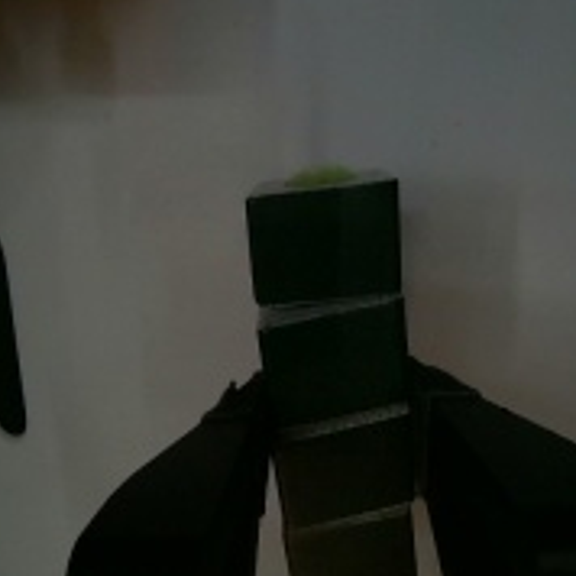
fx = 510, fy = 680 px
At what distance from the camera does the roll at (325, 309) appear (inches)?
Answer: 4.7 inches
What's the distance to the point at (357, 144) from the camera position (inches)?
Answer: 7.3 inches
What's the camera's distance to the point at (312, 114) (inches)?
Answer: 7.5 inches
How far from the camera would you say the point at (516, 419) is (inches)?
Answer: 3.9 inches
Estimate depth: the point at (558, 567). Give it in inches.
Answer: 2.6 inches
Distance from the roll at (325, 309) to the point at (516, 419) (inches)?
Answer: 1.8 inches
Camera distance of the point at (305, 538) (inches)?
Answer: 5.0 inches
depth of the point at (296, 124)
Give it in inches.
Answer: 7.5 inches
